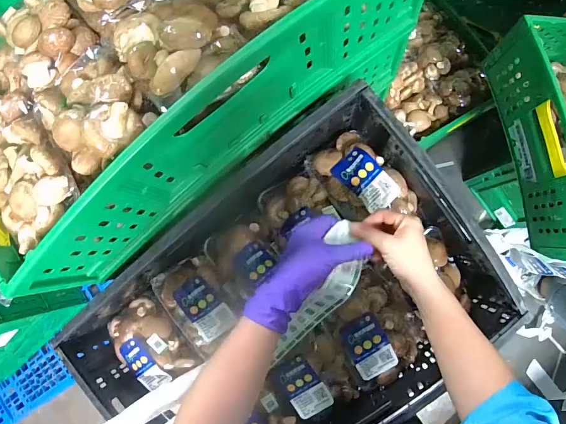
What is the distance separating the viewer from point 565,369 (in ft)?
2.956

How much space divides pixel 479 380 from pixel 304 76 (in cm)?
38.3

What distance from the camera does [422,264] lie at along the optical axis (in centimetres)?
40.7

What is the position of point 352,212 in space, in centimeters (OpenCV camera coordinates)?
(10.1, -0.1, 56.0)

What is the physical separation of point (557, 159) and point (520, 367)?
804 millimetres

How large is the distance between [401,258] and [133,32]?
0.371 metres

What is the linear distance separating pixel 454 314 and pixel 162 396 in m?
0.443

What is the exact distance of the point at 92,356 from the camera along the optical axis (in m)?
0.557

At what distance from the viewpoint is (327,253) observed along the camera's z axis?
0.424 metres

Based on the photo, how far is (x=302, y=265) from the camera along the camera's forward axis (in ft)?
1.353

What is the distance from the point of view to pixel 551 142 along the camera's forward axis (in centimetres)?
48.8

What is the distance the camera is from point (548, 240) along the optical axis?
546mm

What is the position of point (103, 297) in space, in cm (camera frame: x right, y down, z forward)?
(-24.4, 11.2, 48.1)

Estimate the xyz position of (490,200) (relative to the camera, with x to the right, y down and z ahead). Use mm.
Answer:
(593, -51, 1002)

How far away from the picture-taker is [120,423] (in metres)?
0.474

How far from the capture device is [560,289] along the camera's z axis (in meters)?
0.845
